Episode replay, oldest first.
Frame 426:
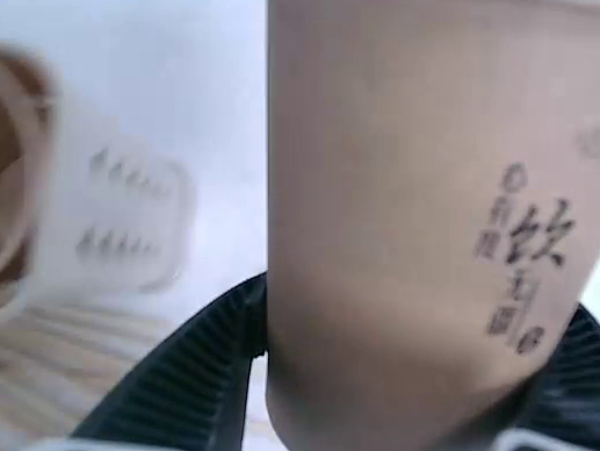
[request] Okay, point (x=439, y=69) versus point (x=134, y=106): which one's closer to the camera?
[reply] Point (x=439, y=69)
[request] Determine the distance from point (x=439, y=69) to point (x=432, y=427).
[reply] 64 mm
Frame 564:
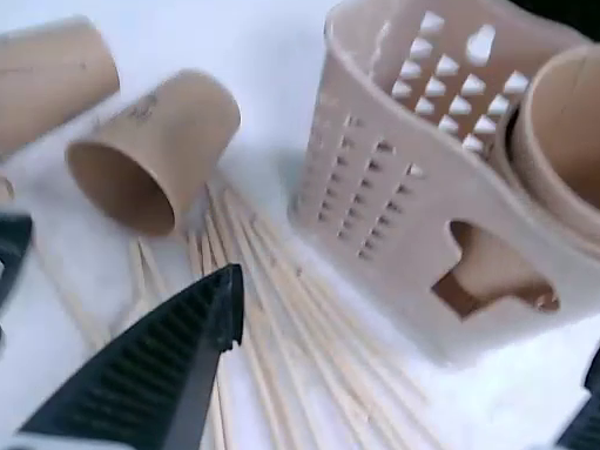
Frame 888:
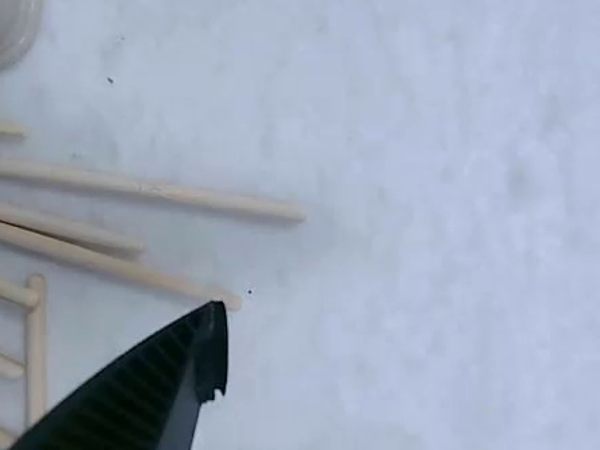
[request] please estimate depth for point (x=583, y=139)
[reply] 200 mm
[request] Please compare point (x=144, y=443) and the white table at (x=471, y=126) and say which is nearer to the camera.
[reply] Point (x=144, y=443)
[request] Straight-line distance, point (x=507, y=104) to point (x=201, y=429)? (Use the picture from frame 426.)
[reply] 67 mm
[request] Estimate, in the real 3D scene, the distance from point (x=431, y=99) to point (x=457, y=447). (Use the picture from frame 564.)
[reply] 188 mm
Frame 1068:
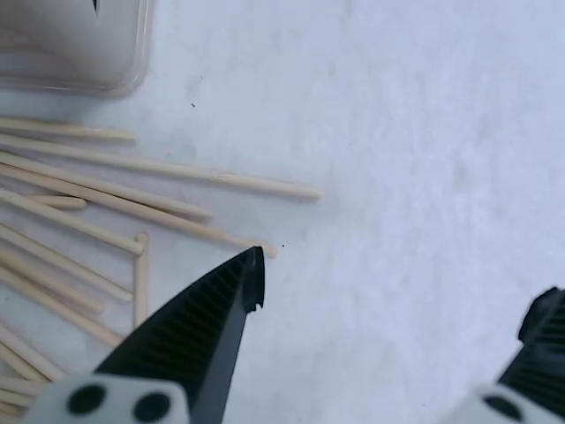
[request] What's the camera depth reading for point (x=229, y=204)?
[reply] 192 mm
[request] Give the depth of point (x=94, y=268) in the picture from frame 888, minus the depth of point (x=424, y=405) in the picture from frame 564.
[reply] -114 mm
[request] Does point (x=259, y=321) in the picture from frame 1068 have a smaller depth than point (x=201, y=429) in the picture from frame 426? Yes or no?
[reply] No
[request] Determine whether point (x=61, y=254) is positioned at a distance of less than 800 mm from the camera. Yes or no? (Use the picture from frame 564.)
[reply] Yes
